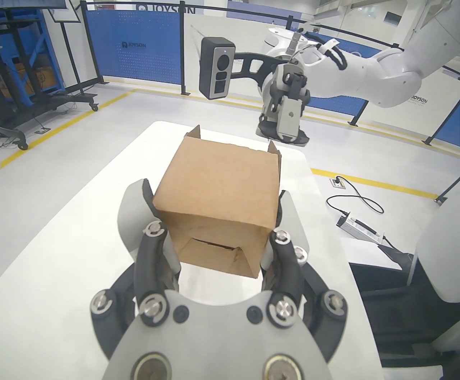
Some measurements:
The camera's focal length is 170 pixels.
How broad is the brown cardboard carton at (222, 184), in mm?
76 mm
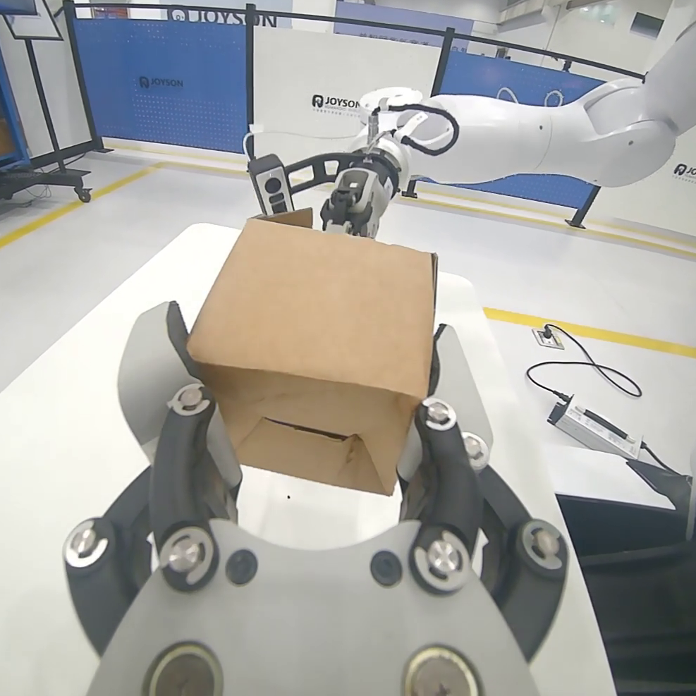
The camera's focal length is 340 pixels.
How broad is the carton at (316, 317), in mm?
75 mm
